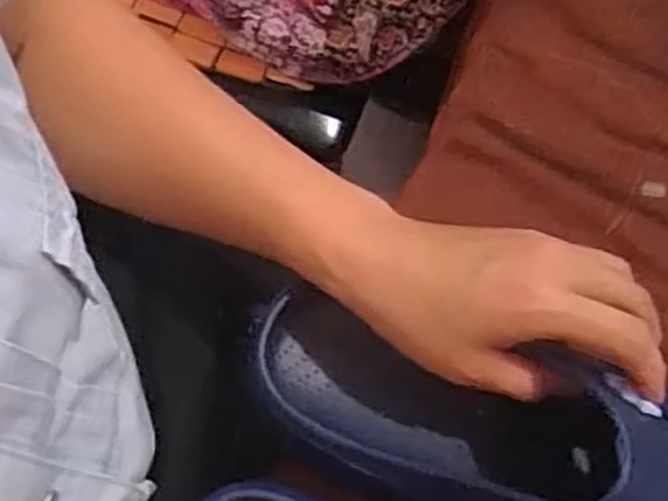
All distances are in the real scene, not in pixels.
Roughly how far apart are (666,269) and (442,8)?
0.27 metres

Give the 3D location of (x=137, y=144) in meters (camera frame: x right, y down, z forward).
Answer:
(-0.091, -0.049, 0.372)

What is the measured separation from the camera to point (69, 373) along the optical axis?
316mm

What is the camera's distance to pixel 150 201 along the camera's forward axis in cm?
38.4

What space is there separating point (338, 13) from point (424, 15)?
6.5 cm

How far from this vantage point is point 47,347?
265mm

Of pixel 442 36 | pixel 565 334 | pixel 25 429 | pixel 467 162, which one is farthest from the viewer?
pixel 442 36

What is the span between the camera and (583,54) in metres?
0.48

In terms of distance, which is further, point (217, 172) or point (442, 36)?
point (442, 36)

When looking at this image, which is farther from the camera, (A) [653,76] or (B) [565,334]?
(A) [653,76]

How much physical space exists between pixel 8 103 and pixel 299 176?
0.14 metres

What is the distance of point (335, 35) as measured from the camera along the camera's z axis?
61.1 cm

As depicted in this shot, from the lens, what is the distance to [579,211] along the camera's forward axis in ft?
1.48

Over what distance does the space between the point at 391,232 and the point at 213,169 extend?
0.09 metres

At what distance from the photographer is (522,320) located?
1.078 ft

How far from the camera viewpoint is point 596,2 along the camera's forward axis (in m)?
0.49

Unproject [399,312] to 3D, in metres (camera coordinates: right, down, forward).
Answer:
(0.029, 0.027, 0.347)

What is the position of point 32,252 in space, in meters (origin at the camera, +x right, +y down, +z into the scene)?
(-0.096, 0.001, 0.255)

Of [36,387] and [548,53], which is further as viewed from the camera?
[548,53]

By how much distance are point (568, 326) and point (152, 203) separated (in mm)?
199

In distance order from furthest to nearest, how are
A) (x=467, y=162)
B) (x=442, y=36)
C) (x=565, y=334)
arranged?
(x=442, y=36) → (x=467, y=162) → (x=565, y=334)

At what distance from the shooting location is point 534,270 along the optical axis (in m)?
0.33

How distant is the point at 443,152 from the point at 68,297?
0.818ft
